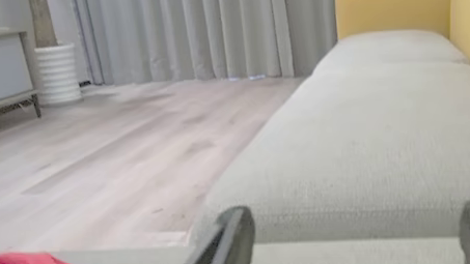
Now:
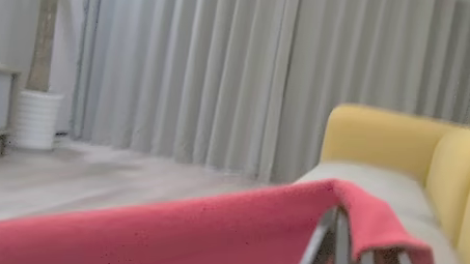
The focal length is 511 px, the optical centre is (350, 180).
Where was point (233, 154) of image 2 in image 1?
[252, 59]
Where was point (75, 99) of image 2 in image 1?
[85, 46]
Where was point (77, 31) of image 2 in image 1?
out of view
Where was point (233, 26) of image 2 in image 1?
out of view
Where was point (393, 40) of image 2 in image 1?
out of view
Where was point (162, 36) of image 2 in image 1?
out of view
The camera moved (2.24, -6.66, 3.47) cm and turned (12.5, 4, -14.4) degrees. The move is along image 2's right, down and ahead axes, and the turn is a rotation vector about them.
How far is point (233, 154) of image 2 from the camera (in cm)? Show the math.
Match in image 1: (252, 59)
Lens distortion: small
Corrected for the turn = (252, 59) rotated by (-12.5, -4, 14.4) degrees = (237, 146)
Parallax in y = 146 - 154 = -8 px, too small to triangulate
Depth by eye: about 373.5 cm
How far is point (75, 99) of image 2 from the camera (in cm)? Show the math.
Match in image 1: (85, 46)
Lens distortion: small
Corrected for the turn = (85, 46) rotated by (-12.5, -4, 14.4) degrees = (80, 92)
Parallax in y = 92 - 99 = -7 px, too small to triangulate
Depth by eye: about 377.2 cm
